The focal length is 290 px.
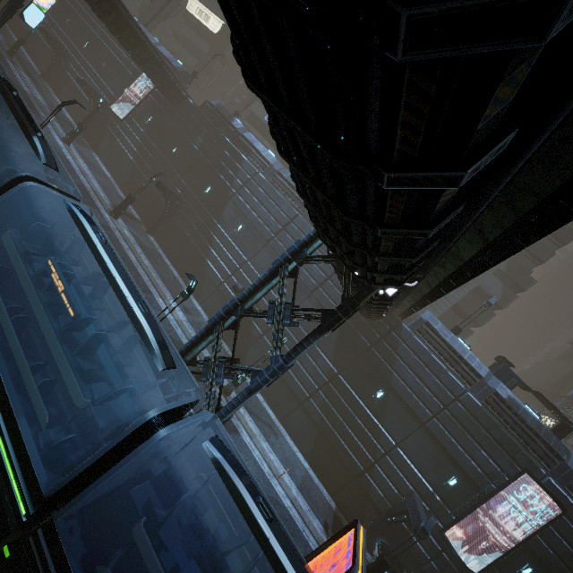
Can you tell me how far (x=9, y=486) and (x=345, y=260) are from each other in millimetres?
9440

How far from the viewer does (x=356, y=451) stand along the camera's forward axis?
20094mm

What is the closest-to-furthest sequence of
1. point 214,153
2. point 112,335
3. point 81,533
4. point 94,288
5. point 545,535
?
point 81,533
point 94,288
point 112,335
point 545,535
point 214,153

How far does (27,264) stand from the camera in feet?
26.8

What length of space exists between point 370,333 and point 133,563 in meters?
17.7

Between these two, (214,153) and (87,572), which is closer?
(87,572)

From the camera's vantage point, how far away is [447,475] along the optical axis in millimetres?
18625

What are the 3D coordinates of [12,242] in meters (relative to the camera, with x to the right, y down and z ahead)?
(-7.55, -1.22, 7.91)

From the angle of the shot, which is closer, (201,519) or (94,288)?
(201,519)

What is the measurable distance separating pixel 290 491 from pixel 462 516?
10775 millimetres

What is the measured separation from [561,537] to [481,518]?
4.08 m

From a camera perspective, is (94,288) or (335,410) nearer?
(94,288)

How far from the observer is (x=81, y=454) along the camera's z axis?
7645 mm

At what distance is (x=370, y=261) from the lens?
19.7 ft

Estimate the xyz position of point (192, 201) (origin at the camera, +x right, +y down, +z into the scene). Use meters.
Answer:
(-9.17, -8.21, 27.81)

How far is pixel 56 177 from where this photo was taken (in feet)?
62.8

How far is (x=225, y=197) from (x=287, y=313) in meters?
20.9

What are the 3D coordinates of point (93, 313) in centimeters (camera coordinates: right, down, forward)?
(-600, 85, 891)

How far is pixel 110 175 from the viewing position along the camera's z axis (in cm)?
3142

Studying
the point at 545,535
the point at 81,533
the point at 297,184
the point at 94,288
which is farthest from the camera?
the point at 545,535

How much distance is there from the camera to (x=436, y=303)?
30.6 meters

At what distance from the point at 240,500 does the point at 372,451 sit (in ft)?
56.3

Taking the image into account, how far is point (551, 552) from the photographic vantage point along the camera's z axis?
16484 millimetres
